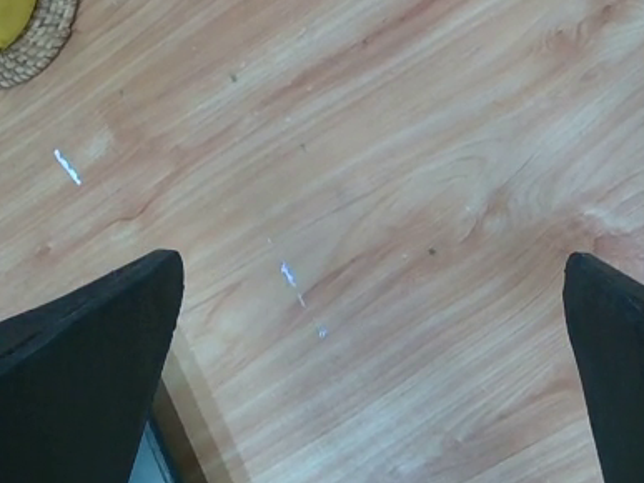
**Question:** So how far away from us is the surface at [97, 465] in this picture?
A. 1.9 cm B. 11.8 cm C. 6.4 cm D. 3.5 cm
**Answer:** B

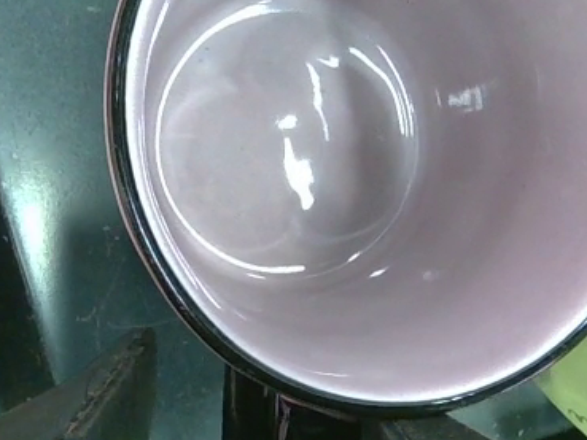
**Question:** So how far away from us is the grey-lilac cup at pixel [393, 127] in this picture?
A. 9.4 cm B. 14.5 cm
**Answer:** B

